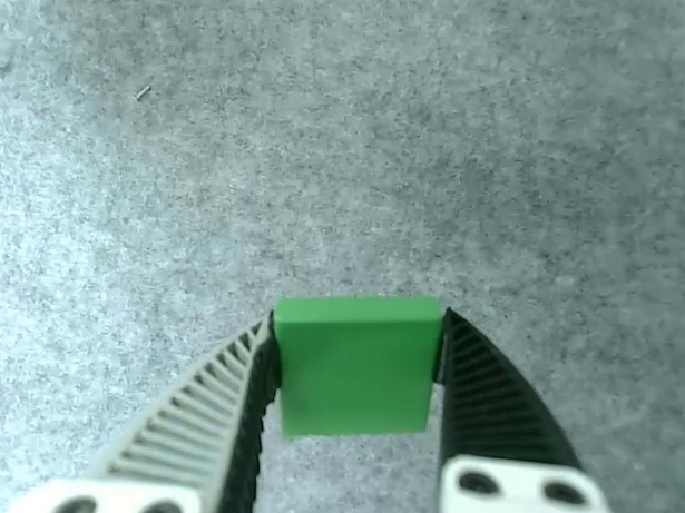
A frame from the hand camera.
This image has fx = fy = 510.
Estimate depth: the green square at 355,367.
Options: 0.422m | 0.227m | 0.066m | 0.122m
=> 0.122m
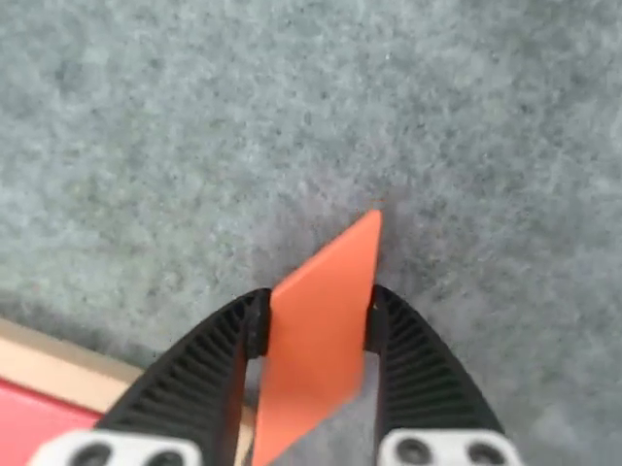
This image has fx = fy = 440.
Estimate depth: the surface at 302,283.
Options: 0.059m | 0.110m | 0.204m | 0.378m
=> 0.110m
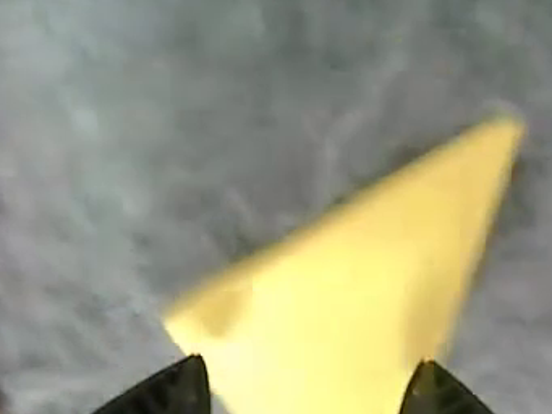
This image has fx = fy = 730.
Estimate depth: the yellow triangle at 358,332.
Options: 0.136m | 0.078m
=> 0.136m
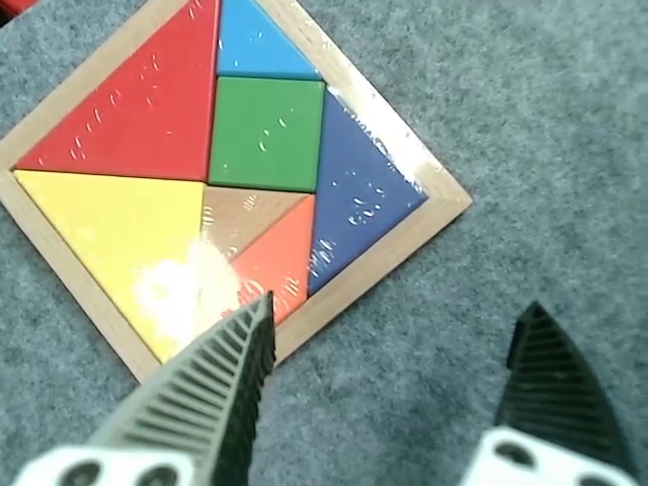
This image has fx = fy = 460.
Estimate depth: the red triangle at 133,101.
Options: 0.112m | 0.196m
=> 0.196m
